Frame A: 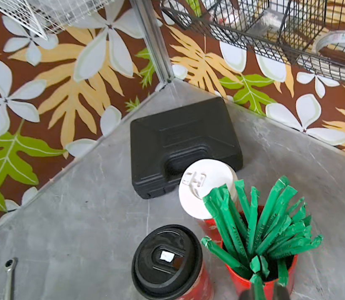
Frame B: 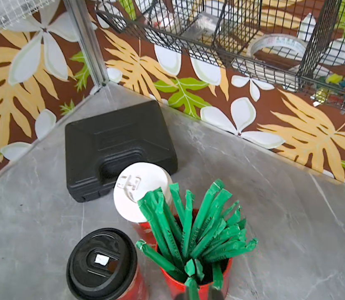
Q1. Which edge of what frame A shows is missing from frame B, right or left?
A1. left

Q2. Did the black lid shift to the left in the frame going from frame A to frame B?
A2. yes

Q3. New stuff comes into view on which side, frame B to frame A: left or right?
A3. left

